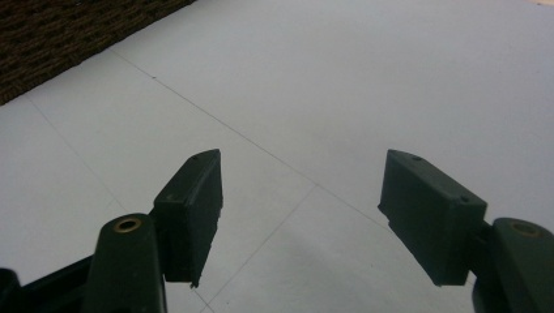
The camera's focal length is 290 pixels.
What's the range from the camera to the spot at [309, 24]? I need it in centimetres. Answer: 29.8 cm.
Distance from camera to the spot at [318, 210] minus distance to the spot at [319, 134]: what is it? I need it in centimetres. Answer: -3.6 cm.
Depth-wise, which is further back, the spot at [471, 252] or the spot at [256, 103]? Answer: The spot at [256, 103].
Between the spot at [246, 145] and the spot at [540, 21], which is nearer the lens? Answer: The spot at [246, 145].
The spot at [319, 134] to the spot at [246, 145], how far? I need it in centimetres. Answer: 5.3 cm.
